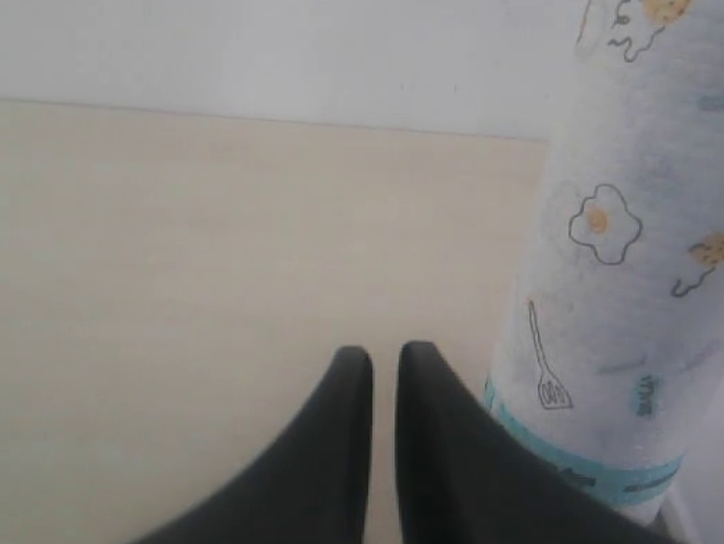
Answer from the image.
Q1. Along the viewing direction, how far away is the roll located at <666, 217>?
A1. 193 mm

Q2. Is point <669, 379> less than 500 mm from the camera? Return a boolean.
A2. True

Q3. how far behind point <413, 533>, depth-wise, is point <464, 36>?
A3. 515 mm

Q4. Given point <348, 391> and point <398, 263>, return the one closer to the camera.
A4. Point <348, 391>

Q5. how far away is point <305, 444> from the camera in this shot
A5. 83 mm

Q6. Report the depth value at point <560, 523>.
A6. 64 mm

